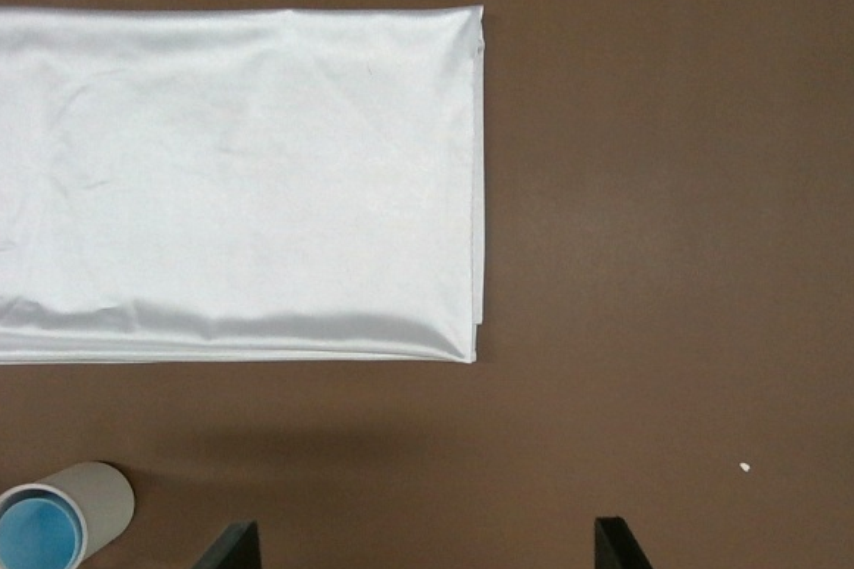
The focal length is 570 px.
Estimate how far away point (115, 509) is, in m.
0.559
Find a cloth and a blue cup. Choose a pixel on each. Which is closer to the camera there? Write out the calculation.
Cloth: pixel (225, 184), depth ~ 57.7 cm
Blue cup: pixel (37, 537), depth ~ 50.0 cm
Comparison: 50.0 < 57.7
Answer: blue cup
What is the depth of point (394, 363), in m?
0.584
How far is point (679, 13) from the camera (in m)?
0.563
